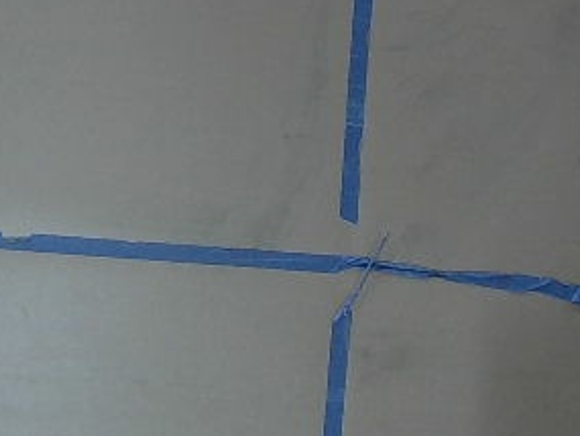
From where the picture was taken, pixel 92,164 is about 51.9 cm away.
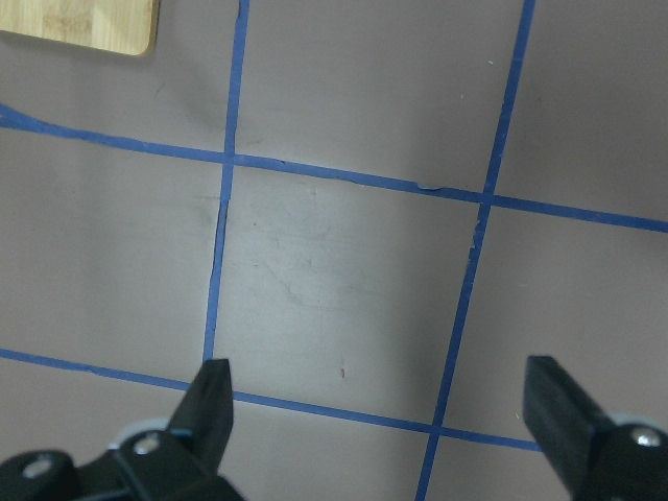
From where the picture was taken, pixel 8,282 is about 48.5 cm away.
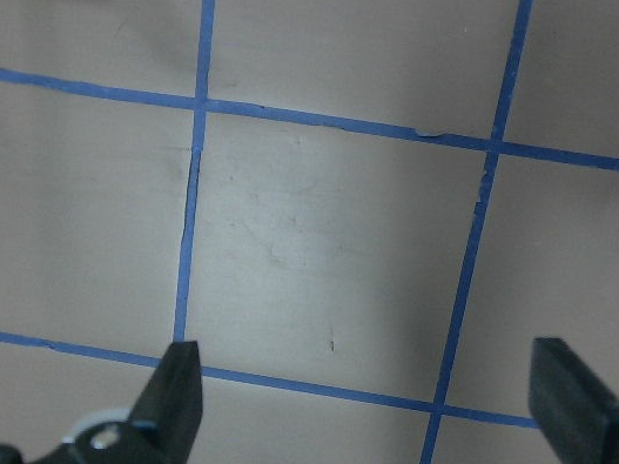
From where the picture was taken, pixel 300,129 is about 44.1 cm away.
